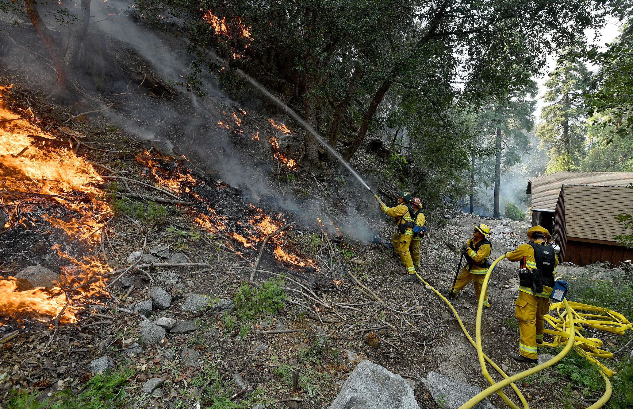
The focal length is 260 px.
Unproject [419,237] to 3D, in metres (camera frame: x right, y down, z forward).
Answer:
(3.01, 0.96, 7.50)

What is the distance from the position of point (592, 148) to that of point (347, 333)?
38.8 meters

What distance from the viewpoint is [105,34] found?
966 cm

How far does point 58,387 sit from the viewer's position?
2561mm

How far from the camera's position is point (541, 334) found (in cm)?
520

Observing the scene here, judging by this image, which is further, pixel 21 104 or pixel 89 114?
pixel 89 114

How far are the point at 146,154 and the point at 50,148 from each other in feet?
5.34

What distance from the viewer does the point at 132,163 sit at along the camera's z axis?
5.97 metres

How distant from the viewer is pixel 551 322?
5609 mm

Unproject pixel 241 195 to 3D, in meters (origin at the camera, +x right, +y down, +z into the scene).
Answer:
(-1.98, -0.23, 6.85)

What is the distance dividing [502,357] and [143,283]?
6514 millimetres

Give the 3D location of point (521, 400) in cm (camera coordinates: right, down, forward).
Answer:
(274, 263, 344)

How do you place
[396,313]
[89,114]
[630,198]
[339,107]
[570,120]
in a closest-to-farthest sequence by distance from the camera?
[396,313], [89,114], [339,107], [630,198], [570,120]

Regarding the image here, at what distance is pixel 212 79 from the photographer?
413 inches

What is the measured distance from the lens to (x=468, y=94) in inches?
321

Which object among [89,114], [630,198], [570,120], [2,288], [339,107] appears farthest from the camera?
[570,120]

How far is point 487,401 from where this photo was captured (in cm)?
325

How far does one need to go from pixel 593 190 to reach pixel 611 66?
9.38 meters

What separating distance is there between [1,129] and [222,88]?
6111 millimetres

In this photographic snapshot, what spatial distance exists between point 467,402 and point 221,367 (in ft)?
9.65

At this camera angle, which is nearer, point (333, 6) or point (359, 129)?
point (333, 6)

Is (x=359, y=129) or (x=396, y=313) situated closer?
(x=396, y=313)

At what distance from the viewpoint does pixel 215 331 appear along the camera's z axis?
3686 millimetres
